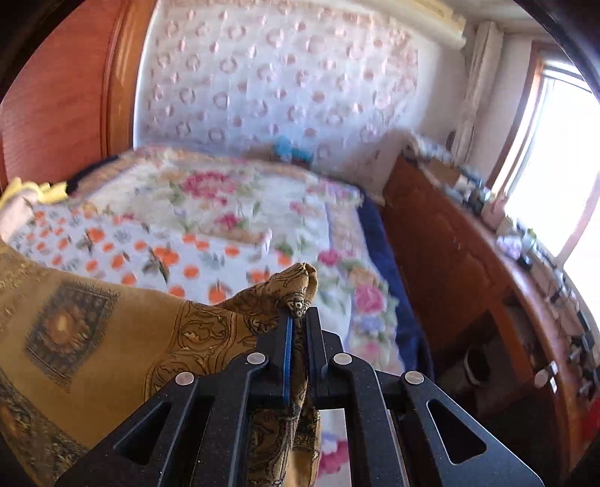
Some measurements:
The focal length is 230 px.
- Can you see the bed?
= yes
